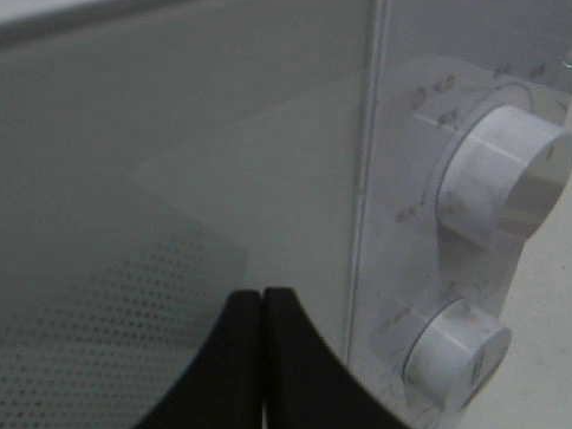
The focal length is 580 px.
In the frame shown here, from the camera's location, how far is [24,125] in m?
0.076

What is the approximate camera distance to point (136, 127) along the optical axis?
0.088 m

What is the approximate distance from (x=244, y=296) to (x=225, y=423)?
41 millimetres

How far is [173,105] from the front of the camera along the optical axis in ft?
0.300

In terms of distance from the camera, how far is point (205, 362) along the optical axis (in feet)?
0.293

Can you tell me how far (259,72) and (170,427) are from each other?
5.9 cm

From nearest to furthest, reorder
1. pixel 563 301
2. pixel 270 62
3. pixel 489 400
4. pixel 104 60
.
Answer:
pixel 104 60, pixel 270 62, pixel 489 400, pixel 563 301

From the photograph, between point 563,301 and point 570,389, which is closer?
point 570,389

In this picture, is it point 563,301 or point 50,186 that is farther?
point 563,301

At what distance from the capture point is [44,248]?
8.7 cm

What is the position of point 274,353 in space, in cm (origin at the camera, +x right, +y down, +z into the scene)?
(-0.2, 2.2, 9.3)

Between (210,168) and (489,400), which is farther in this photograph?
(489,400)

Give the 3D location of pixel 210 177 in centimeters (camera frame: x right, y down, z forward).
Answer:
(-1.4, -0.7, 10.4)

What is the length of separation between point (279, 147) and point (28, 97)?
5.1 cm

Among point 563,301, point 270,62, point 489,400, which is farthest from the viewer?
point 563,301

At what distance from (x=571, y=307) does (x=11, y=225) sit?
0.356 m

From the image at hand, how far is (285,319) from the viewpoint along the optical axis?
0.103 m

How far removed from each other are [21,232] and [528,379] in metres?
0.306

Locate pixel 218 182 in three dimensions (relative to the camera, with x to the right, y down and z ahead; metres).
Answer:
(-0.012, -0.006, 0.106)

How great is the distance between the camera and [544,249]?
40.3 centimetres

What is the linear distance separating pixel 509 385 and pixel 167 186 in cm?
27.9

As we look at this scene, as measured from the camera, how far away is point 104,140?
85mm

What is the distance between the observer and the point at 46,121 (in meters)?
0.078
